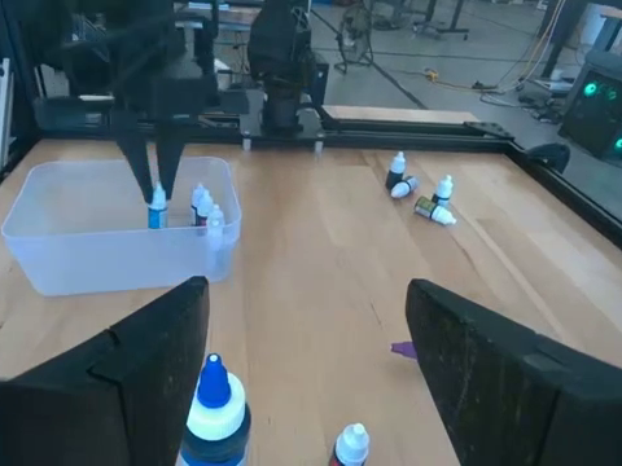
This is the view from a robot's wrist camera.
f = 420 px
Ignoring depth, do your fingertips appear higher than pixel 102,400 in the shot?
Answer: Yes.
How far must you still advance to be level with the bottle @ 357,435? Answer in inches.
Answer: Roughly 3.1 inches ahead of the tips.
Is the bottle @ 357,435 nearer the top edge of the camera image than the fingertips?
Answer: No.
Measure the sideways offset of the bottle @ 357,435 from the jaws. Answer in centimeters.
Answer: That's 3.6 centimeters to the right.
